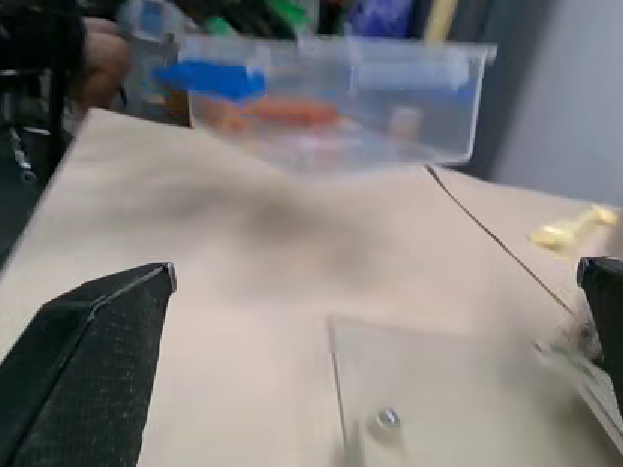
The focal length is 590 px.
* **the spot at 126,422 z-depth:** 8.2 centimetres
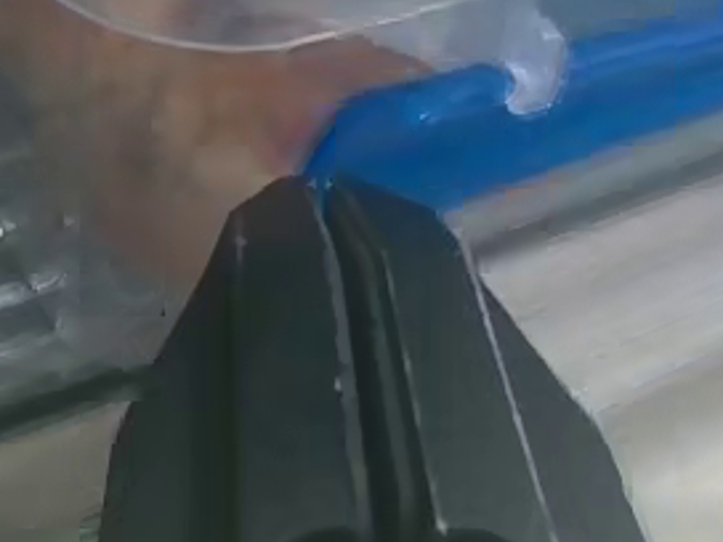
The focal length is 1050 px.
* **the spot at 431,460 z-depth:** 6.3 centimetres
